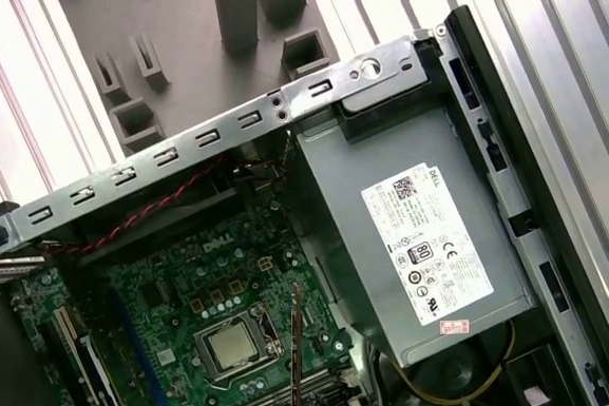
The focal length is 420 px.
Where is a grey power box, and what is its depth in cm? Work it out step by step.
Pixel: (417, 245)
Edges: (370, 138), (452, 344)
Apparent span = sqrt((452 - 370)**2 + (344 - 138)**2) = 222 px
True span ~ 11.7 cm
Depth = focal length * true span / apparent span = 420 * 11.7 / 222 = 22.1 cm
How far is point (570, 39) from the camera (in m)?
0.375
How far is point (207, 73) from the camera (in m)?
0.362
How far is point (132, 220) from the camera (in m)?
0.208
